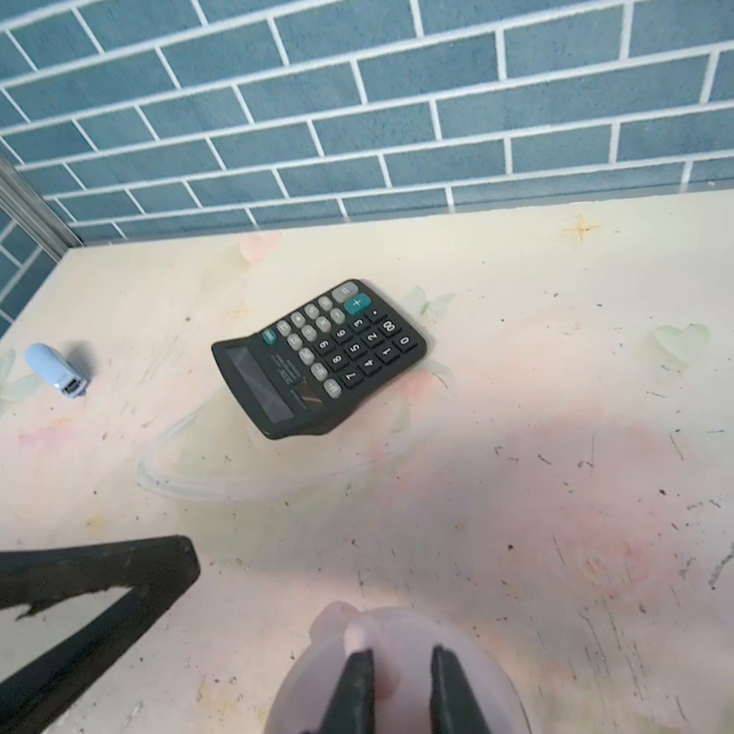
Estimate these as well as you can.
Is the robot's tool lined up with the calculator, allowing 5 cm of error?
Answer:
No.
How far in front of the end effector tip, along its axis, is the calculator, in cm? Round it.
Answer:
Approx. 29 cm.
